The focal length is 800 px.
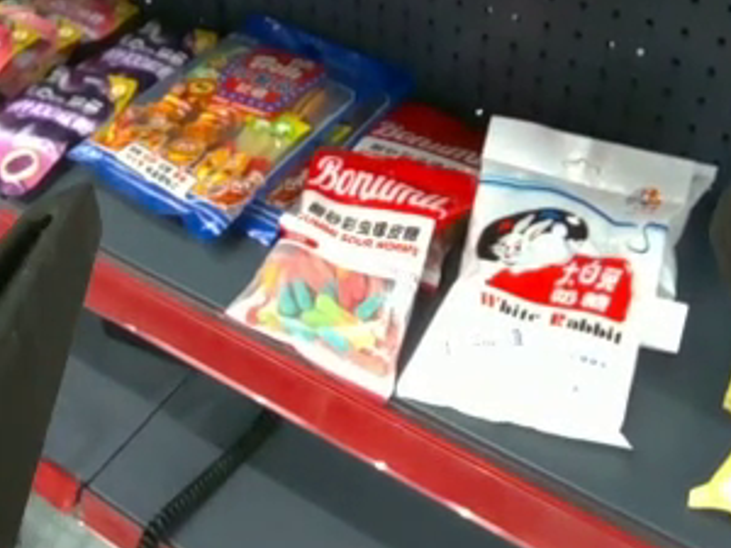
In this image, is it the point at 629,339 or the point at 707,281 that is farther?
the point at 707,281

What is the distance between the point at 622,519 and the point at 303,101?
1.274 feet

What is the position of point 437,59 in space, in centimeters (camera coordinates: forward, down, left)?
(66.6, -18.0, -6.1)

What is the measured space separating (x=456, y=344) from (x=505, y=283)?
0.051m

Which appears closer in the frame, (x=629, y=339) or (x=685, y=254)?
(x=629, y=339)

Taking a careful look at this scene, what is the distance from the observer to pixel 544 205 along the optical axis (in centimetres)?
53.8

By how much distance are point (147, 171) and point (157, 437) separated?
0.424 meters

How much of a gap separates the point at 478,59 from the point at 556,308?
0.806 feet

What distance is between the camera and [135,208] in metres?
0.605

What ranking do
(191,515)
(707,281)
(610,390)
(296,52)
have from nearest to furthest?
(610,390) < (707,281) < (296,52) < (191,515)

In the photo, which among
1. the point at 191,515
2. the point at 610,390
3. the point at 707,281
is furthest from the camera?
the point at 191,515

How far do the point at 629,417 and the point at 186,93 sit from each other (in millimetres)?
422

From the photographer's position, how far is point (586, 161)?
1.827 feet

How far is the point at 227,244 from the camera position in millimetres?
582

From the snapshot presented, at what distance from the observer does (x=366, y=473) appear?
880 millimetres

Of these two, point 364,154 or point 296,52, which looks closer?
point 364,154

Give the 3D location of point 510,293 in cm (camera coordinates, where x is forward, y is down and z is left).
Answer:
(50.2, 1.2, -9.1)

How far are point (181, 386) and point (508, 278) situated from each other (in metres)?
0.558

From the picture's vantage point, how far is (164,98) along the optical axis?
65.2 cm

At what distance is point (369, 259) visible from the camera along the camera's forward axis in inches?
20.85

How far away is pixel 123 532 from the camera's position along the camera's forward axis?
86.4 cm

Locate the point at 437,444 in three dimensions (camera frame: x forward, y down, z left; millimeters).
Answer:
(478, 101, -43)

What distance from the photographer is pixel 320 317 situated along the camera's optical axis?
1.701 feet
